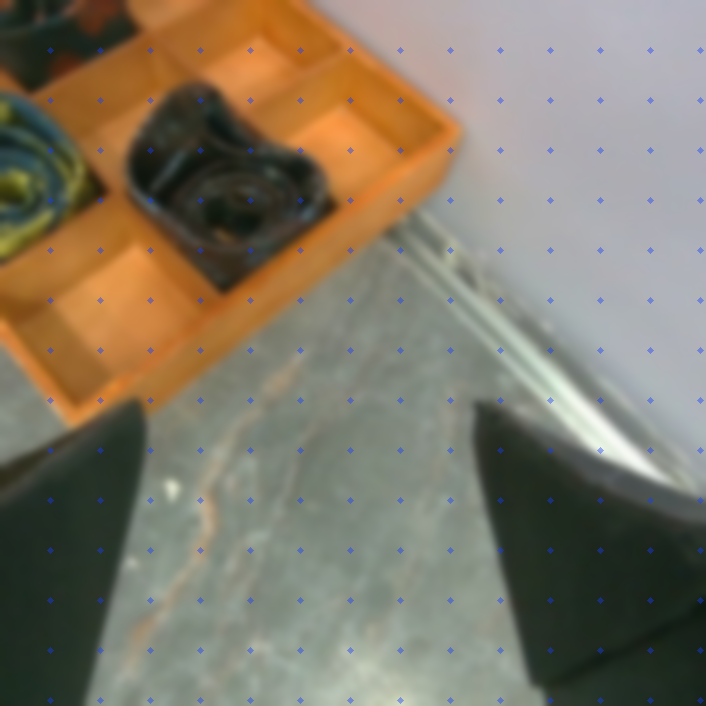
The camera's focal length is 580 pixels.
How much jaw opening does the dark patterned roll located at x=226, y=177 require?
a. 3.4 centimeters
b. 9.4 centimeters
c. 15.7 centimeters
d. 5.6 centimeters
b. 9.4 centimeters
